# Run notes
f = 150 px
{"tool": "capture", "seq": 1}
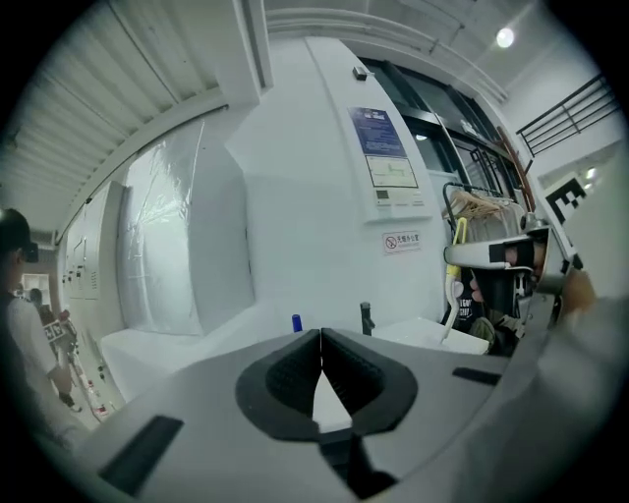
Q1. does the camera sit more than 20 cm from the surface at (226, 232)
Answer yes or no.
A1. yes

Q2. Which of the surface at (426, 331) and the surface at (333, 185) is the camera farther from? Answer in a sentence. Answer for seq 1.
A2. It's the surface at (333, 185).

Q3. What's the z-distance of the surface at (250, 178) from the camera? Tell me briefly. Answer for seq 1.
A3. Looks like 73.0 cm.

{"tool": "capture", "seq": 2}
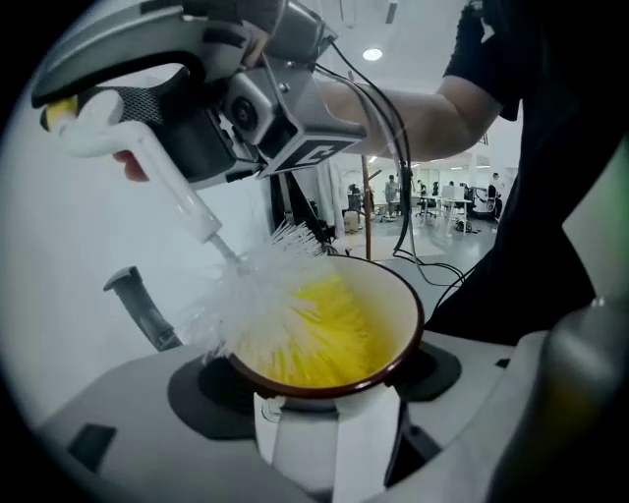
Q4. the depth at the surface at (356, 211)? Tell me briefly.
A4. About 292.3 cm from the camera.

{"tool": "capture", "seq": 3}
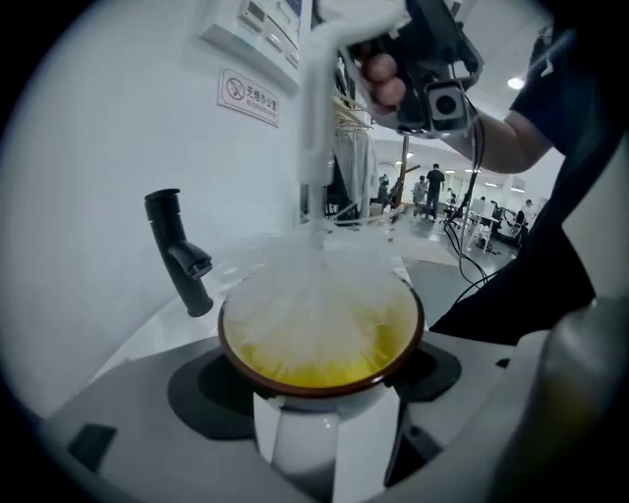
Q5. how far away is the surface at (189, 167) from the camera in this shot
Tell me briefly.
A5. About 20.8 cm from the camera.

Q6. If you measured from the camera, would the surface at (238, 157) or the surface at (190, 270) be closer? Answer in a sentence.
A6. The surface at (190, 270) is in front.

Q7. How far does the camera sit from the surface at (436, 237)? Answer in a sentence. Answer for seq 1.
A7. The depth is 74.2 cm.

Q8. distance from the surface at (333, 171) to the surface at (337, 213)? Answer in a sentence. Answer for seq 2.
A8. They're about 34.6 cm apart.

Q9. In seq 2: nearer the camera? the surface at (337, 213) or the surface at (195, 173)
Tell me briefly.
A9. Going with the surface at (195, 173).

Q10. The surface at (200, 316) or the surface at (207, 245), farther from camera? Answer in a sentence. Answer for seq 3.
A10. The surface at (207, 245) is further away.

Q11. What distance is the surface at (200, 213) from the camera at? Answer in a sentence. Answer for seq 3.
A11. I'd say 25.6 cm.

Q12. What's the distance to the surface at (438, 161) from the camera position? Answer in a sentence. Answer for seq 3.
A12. The camera is 268.5 cm from the surface at (438, 161).

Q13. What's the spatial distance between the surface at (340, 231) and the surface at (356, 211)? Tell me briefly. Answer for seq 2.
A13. Around 191.5 cm.

